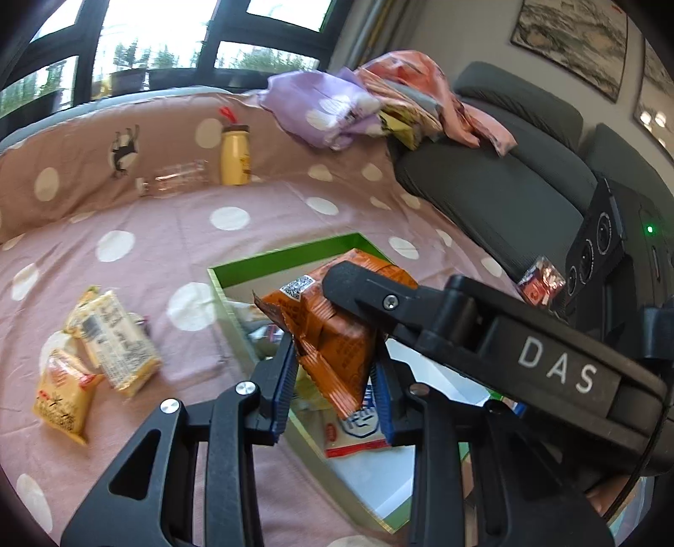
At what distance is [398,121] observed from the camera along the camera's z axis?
25.16 inches

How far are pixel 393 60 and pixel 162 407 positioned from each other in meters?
0.943

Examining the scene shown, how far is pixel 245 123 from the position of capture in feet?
1.583

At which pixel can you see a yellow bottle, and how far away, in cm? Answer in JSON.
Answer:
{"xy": [235, 153], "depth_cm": 47.8}

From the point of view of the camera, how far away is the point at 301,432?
14.3 centimetres

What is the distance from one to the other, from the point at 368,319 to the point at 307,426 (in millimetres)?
171

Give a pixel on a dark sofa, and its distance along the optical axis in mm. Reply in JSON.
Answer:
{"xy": [505, 189], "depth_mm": 634}

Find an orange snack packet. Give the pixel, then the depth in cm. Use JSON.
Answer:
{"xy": [332, 332], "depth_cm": 10.2}

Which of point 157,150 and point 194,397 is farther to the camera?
point 157,150

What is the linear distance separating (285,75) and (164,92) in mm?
317

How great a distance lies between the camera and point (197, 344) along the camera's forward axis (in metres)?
0.236

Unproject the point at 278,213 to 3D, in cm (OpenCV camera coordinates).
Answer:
(-10.6, -11.1, 45.0)

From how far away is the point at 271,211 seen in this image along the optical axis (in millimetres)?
450

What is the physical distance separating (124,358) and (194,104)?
53.0 centimetres

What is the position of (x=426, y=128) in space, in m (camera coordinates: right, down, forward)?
(0.282, -0.467, 0.691)

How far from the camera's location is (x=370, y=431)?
0.206 m

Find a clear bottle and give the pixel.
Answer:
(177,182)

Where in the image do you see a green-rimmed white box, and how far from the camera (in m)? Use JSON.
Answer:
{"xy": [286, 252], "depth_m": 0.283}

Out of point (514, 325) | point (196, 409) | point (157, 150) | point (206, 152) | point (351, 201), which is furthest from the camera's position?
point (351, 201)

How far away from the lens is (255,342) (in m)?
0.201

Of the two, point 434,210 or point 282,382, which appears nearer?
point 282,382

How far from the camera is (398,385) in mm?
81
